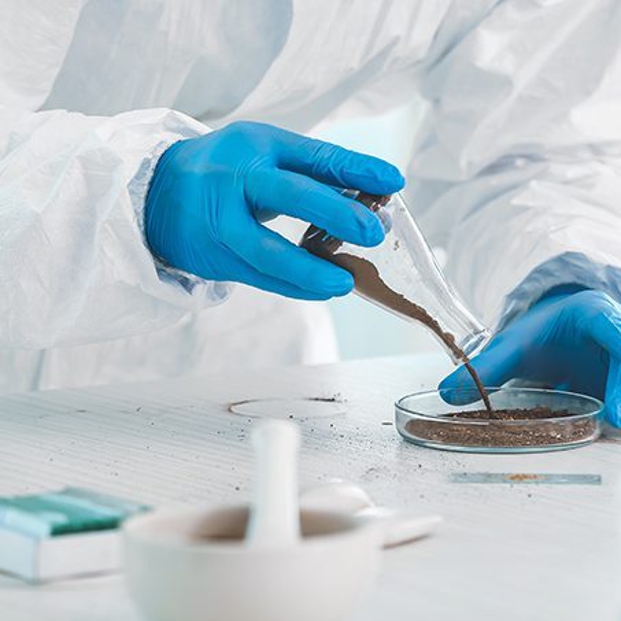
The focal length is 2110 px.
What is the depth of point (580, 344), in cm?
116.7
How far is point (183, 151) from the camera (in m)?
1.082
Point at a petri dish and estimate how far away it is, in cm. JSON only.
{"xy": [501, 435], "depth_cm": 103.5}
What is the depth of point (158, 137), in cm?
108.8
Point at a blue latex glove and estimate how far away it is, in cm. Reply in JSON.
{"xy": [594, 359], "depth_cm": 116.8}
